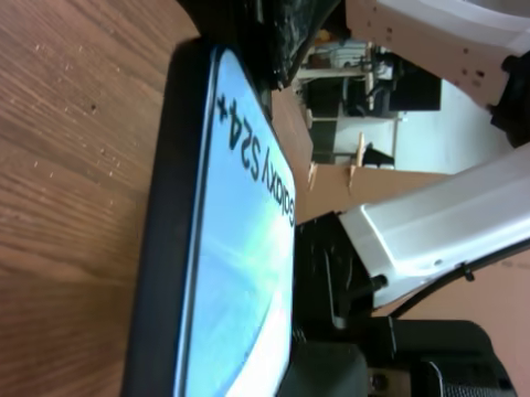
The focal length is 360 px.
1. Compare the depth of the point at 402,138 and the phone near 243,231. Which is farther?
point at 402,138
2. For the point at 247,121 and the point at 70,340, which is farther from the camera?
point at 70,340
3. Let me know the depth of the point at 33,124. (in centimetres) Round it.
21
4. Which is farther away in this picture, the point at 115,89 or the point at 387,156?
point at 387,156
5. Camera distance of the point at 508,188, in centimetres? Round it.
23
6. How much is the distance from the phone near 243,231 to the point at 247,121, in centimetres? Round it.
2
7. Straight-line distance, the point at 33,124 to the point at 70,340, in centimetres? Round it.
15
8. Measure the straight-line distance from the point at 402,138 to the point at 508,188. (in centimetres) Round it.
415
